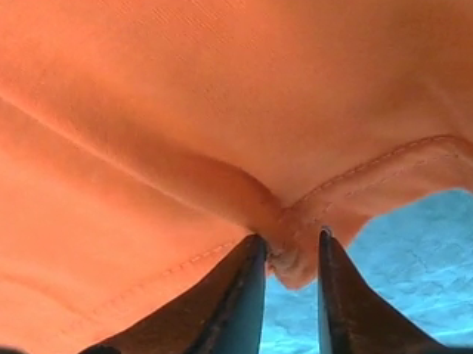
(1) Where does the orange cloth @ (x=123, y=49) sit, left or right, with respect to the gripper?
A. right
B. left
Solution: B
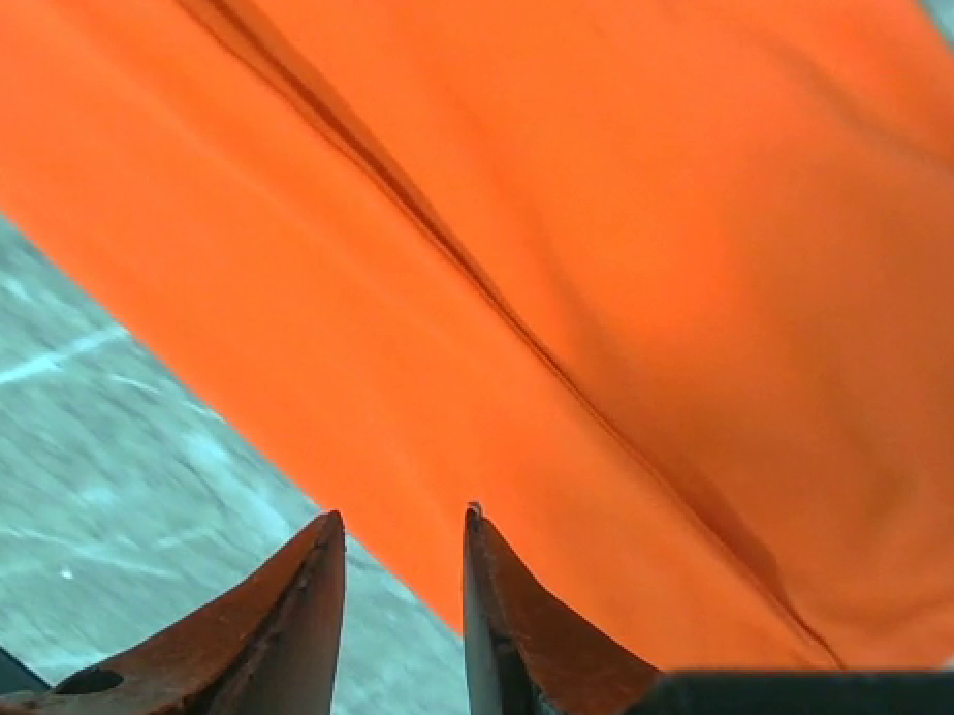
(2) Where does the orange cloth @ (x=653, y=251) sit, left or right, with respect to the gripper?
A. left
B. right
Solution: B
